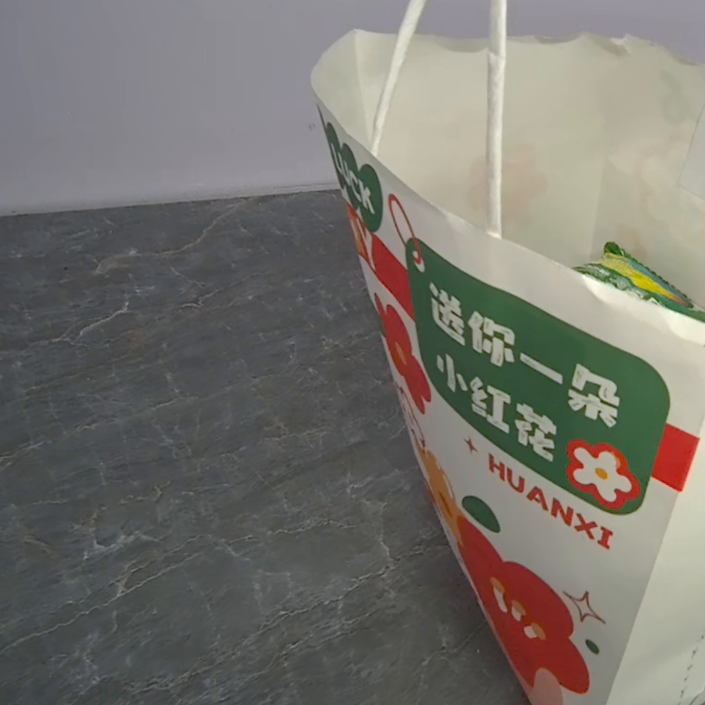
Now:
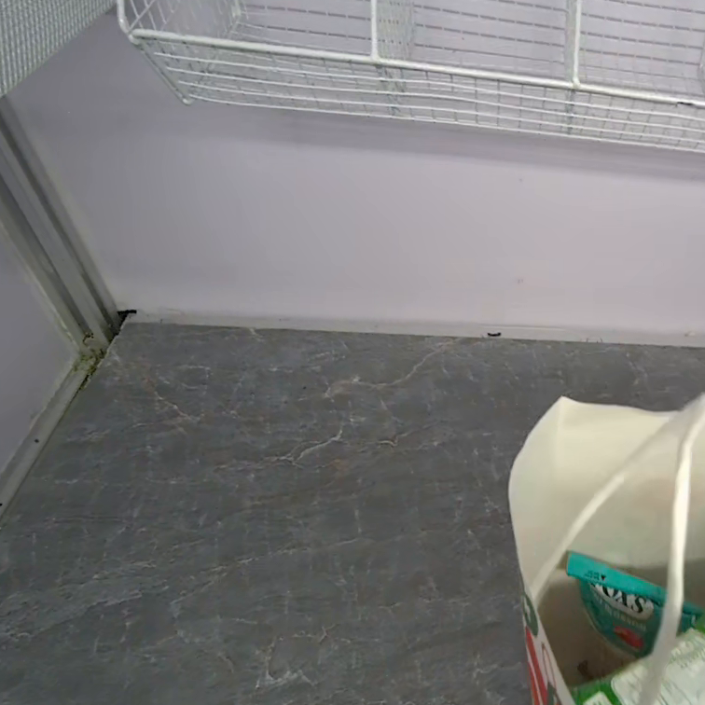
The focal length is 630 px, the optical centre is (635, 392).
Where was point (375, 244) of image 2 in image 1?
[118, 91]
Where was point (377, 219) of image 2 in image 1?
[112, 56]
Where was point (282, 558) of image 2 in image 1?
[83, 434]
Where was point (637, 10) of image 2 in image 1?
out of view
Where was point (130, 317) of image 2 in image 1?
out of view
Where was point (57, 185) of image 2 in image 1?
out of view
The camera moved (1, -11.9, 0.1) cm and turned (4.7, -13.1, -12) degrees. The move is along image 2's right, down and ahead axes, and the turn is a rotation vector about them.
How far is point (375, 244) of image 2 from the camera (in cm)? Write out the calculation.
In image 1: (118, 91)
Lens distortion: small, but non-square pixels can throw off triangulation
Depth ~ 60.5 cm
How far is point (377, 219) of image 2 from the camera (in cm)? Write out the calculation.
In image 1: (112, 56)
Lens distortion: small, but non-square pixels can throw off triangulation
Depth ~ 58.7 cm
